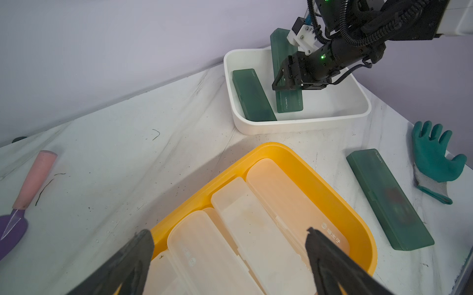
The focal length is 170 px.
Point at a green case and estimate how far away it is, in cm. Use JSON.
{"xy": [408, 235], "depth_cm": 31.7}
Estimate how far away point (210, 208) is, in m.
0.295
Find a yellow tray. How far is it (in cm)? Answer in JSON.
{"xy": [327, 200], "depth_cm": 30.5}
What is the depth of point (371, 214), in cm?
35.6
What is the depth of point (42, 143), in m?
0.366
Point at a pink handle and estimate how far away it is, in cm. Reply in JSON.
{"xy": [46, 157], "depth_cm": 31.7}
